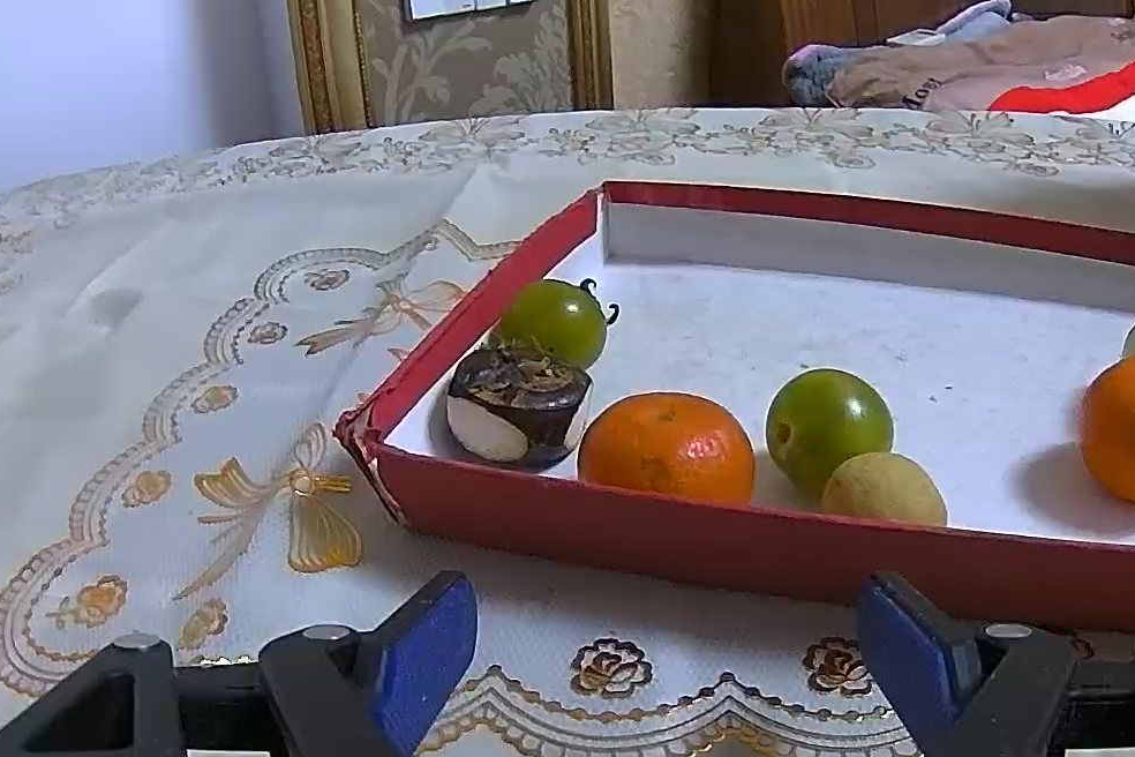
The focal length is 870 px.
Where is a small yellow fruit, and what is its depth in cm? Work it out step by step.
Pixel: (879, 485)
Edges: (828, 480), (938, 492)
Apparent size = sqrt((938 - 828)^2 + (492 - 480)^2) = 111 px
Actual size ≈ 2.7 cm
Distance = focal length * actual size / apparent size = 870 * 2.7 / 111 = 21.2 cm
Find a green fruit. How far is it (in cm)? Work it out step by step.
Pixel: (827, 417)
Edges: (775, 461), (873, 390)
Apparent size = sqrt((873 - 775)^2 + (461 - 390)^2) = 121 px
Actual size ≈ 3.2 cm
Distance = focal length * actual size / apparent size = 870 * 3.2 / 121 = 23.0 cm
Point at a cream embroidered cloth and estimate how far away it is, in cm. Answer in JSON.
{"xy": [65, 432], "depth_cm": 26.9}
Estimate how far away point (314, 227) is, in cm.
43.5
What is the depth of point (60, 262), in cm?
42.2
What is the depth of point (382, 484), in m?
0.212
